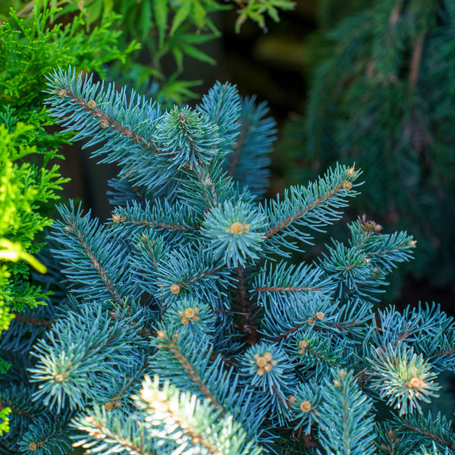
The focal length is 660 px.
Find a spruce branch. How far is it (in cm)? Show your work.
Location: (307, 208)
Opposite edges: (264, 243), (358, 171)
Size in pixels = √((358 - 264)² + (243 - 171)²) = 118 px
Actual size ≈ 10.5 cm
Depth = focal length · actual size / size in pixels = 660 · 10.5 / 118 = 58.7 cm
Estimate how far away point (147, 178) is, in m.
0.62
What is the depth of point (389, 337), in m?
0.59
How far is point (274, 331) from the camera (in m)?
0.59
